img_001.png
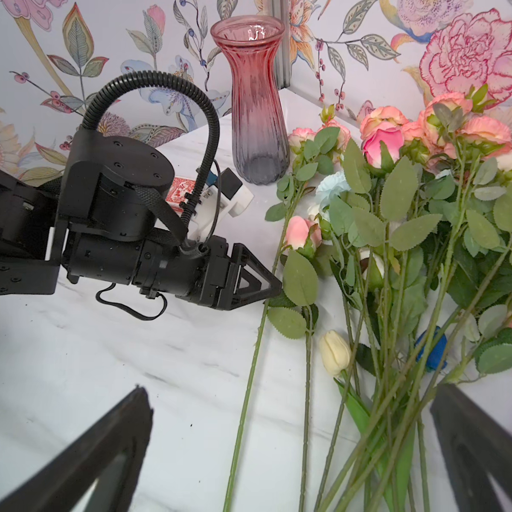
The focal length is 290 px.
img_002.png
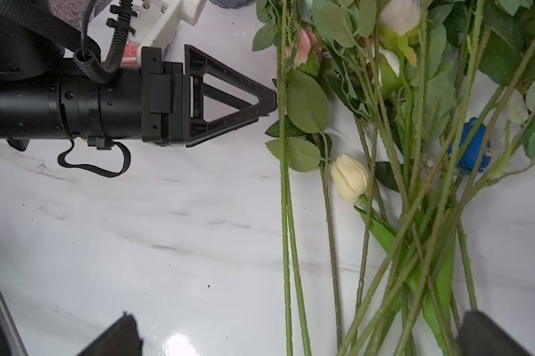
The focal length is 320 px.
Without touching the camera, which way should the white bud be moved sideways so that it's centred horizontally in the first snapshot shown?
left
